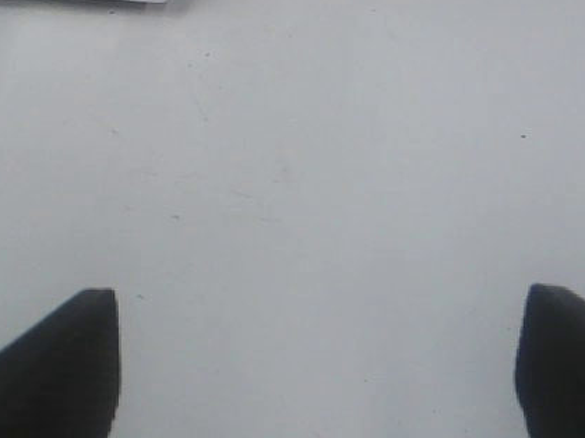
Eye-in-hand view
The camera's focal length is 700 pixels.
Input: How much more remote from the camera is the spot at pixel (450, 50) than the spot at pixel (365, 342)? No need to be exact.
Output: 14 cm.
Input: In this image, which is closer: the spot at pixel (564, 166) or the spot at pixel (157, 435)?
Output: The spot at pixel (157, 435).
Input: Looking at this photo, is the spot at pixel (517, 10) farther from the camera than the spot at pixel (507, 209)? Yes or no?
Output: Yes.
